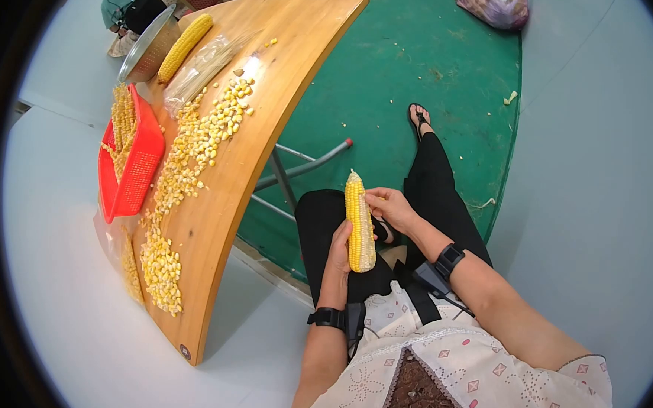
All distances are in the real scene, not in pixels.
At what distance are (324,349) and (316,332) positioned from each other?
0.111 feet

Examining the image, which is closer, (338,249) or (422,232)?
(422,232)

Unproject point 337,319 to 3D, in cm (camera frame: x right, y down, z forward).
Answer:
(1.5, 20.8, 37.8)

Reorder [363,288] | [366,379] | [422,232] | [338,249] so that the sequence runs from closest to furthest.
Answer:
1. [366,379]
2. [422,232]
3. [338,249]
4. [363,288]

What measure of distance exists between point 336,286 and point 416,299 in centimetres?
15.4

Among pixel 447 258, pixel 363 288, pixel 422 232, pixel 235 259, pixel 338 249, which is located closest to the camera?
pixel 447 258

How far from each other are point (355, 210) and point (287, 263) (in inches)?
27.68

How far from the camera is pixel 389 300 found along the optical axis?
38.1cm

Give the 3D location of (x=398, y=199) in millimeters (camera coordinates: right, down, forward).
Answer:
(135, -8, 420)

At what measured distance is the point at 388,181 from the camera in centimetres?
95.5

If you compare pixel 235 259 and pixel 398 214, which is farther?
pixel 235 259

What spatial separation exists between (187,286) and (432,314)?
1.303 feet

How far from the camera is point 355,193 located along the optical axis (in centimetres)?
43.2

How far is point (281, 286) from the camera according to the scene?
865 millimetres

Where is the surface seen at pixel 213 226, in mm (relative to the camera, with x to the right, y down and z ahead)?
(-162, 32, 298)

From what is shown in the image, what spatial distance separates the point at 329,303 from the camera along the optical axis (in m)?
0.401

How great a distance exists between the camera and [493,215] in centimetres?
80.3

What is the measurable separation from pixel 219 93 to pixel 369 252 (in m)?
0.402

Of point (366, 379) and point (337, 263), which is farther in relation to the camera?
point (337, 263)

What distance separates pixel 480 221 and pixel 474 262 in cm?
66.6

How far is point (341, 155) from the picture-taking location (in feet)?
3.359

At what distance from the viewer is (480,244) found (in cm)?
43.7

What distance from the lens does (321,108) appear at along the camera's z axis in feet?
3.466
